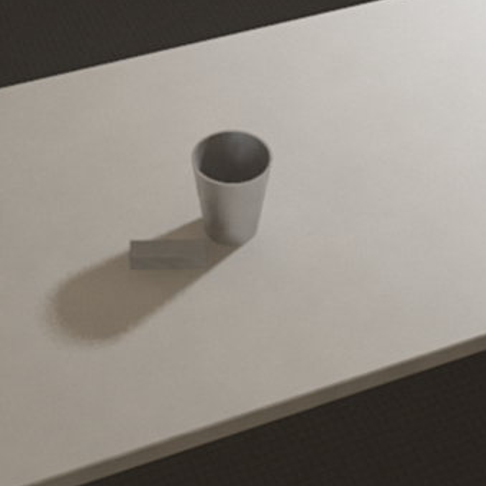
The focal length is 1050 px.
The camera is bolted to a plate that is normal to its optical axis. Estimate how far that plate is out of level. 42 degrees.
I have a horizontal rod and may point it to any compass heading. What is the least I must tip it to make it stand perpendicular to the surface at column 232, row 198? 7 degrees.
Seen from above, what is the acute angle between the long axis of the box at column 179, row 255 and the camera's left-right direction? 2 degrees.
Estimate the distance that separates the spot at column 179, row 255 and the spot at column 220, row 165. 4.5 inches.
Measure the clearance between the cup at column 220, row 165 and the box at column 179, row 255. 0.6 inches.
